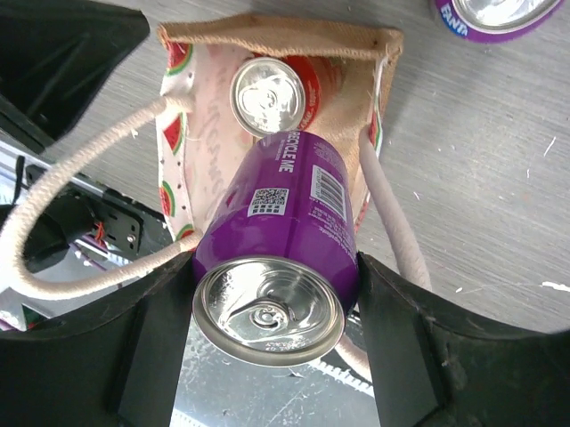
> Does the purple Fanta can near x=285, y=223 fall at a range of less than 240 mm from the camera? True or false?
True.
> Say which is nearer to the lens: the point at x=324, y=79 or the point at x=558, y=176. Reply in plain English.
Of the point at x=324, y=79 and the point at x=558, y=176, the camera is closer to the point at x=324, y=79.
> depth of the point at x=102, y=132
Report lengths in millimeters. Reply in plain English.
The camera is separated from the point at x=102, y=132 by 189 mm.
